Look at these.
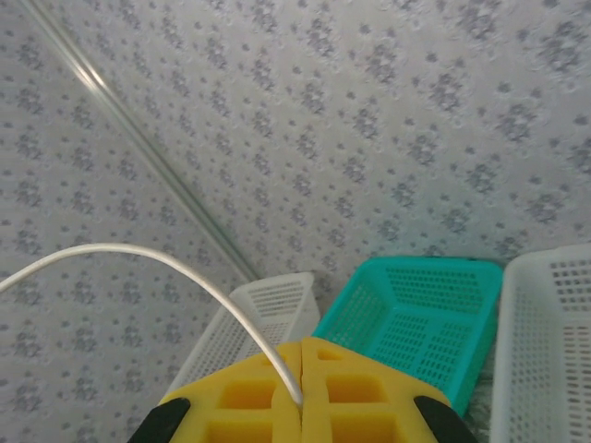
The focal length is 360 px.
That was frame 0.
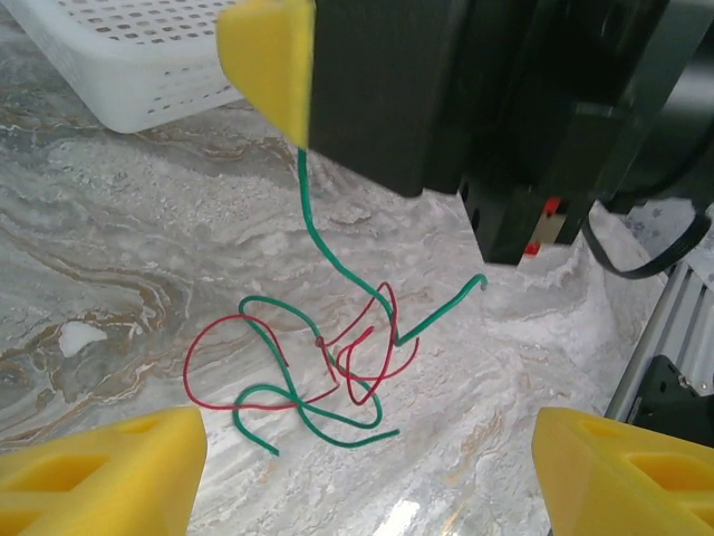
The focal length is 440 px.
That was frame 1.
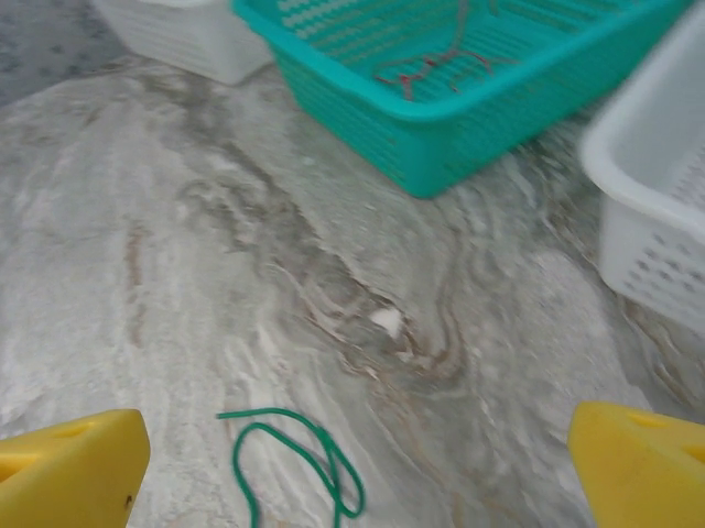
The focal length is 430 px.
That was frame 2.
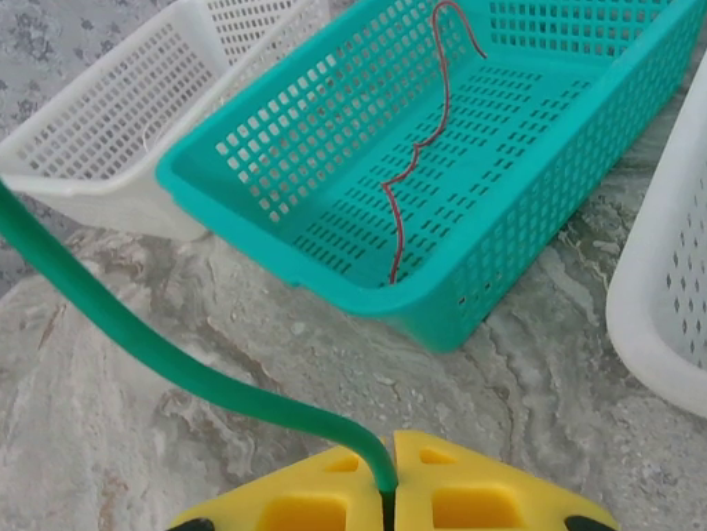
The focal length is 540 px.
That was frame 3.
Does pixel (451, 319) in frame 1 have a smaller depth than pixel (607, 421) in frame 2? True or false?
False.
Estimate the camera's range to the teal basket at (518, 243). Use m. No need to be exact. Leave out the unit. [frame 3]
0.29
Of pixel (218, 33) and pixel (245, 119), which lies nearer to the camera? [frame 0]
pixel (218, 33)
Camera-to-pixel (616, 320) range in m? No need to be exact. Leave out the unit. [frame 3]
0.17
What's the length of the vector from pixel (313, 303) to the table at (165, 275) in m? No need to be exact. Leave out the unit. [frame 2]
0.12
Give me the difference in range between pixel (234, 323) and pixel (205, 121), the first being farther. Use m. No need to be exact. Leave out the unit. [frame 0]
0.19
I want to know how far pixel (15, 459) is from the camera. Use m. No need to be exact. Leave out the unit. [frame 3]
0.40
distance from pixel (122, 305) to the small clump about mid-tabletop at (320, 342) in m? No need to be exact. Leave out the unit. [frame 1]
0.12
